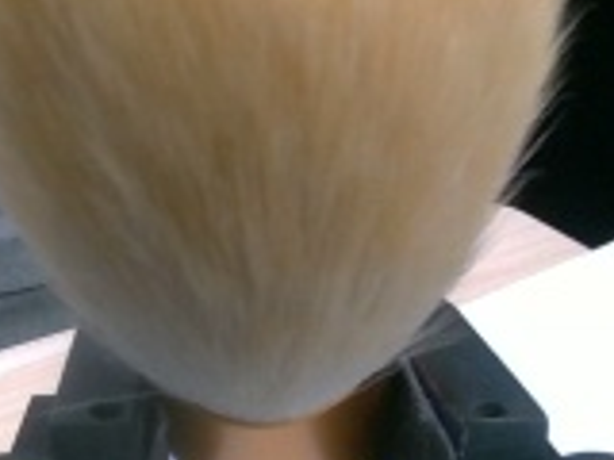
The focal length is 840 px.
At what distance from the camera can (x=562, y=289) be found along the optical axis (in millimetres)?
571

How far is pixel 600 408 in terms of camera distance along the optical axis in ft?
1.523

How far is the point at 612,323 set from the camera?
0.545 m

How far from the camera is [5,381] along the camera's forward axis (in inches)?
15.56
